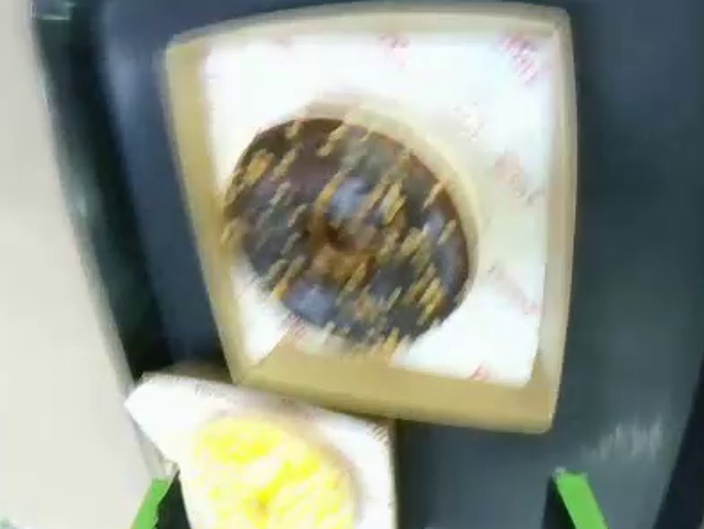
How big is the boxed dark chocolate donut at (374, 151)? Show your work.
Real size ≈ 14.2 cm
Opposite edges: (192, 216), (572, 216)
Size in the image = 572 − 192 = 380 px
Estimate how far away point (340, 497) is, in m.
0.30
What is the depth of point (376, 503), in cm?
30.6
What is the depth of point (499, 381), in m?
0.25
